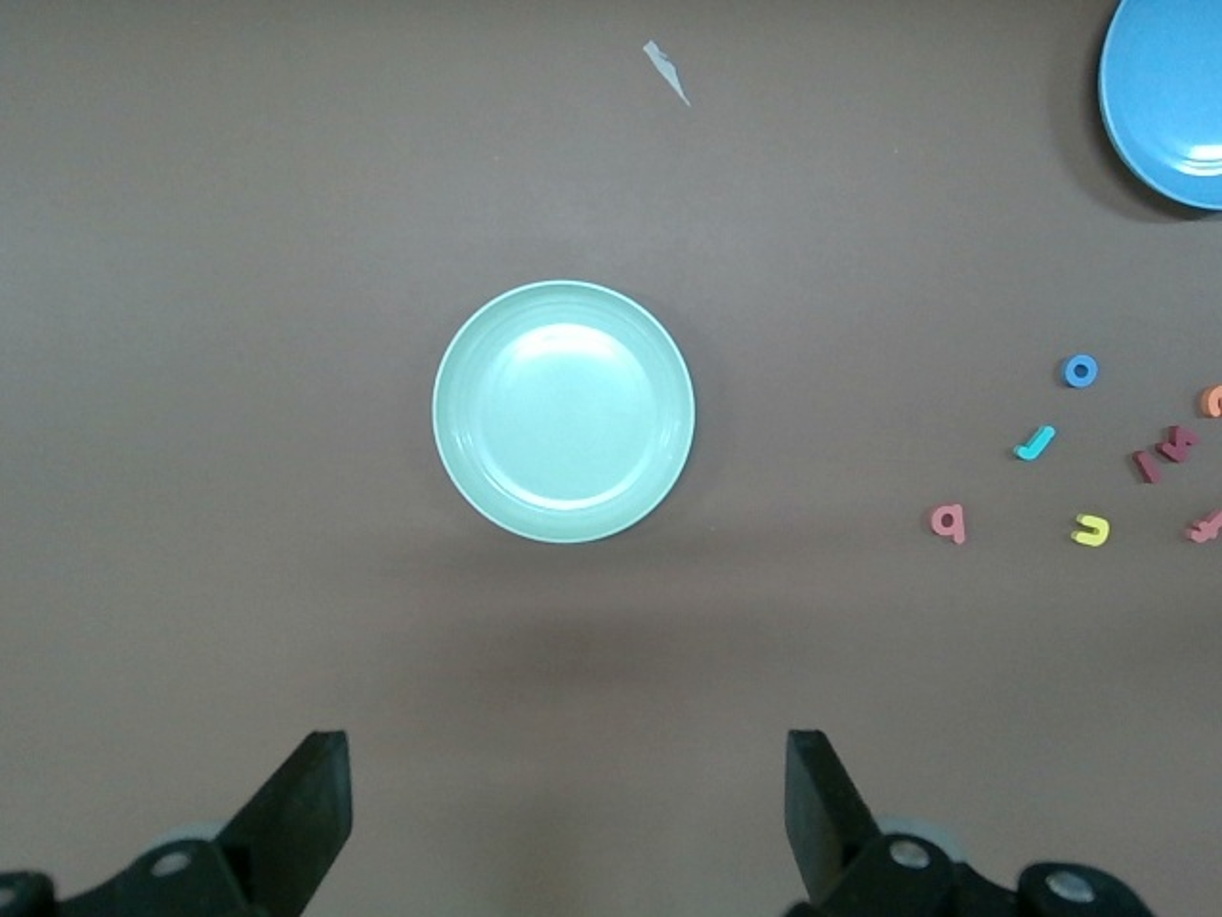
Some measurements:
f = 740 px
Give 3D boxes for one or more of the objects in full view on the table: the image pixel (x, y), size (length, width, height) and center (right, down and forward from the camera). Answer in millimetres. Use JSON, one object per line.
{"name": "mint green plate", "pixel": [564, 411], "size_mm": [194, 193, 20], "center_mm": [-35, -35, 574]}

